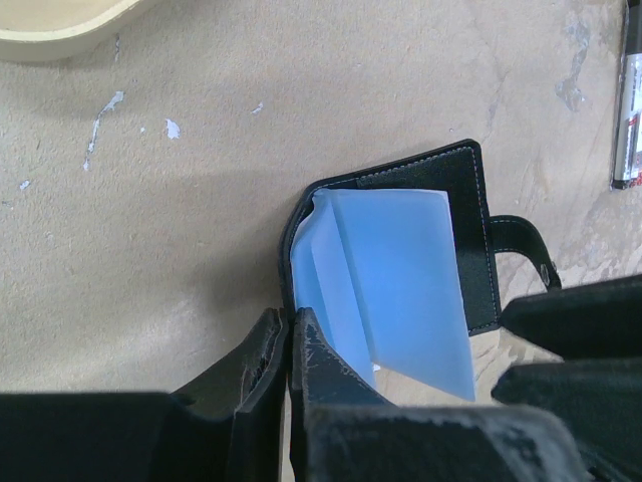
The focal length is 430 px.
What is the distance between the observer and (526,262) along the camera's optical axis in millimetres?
304

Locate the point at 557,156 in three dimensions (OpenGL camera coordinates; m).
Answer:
(0.165, 0.059, -0.302)

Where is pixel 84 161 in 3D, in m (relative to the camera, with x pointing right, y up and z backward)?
(-0.083, 0.028, -0.149)

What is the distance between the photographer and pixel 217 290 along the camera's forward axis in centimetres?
18.4

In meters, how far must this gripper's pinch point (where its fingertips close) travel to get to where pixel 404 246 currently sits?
0.06

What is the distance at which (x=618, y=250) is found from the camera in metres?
0.38

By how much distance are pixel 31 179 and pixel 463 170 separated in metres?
0.17

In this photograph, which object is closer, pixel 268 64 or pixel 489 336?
pixel 268 64

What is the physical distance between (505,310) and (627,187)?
0.934 feet

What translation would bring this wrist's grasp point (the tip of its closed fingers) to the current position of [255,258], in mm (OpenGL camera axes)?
(-19, 19, -44)

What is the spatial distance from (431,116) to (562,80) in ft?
0.41

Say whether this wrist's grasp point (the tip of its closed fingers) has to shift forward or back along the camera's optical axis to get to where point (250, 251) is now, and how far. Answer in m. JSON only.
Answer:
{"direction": "forward", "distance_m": 0.041}

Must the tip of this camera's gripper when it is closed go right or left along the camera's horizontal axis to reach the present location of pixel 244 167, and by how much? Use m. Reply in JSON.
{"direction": "left", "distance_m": 0.022}

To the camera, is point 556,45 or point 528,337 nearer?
point 528,337

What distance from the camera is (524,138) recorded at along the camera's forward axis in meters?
0.28

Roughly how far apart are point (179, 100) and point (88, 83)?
3.1 cm

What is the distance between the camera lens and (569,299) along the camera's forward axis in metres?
0.13

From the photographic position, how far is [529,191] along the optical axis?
0.29 meters

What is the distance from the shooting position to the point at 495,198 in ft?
0.90

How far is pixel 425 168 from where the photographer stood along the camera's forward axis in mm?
191

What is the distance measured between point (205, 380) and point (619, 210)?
1.305 ft

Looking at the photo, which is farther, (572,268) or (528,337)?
(572,268)

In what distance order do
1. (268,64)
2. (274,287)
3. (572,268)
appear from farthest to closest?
1. (572,268)
2. (274,287)
3. (268,64)

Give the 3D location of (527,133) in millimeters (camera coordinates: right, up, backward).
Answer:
(133, 69, -279)

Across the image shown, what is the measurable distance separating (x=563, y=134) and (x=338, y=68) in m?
0.19

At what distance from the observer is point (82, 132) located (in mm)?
147

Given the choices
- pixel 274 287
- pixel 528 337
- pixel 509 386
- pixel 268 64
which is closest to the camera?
pixel 509 386
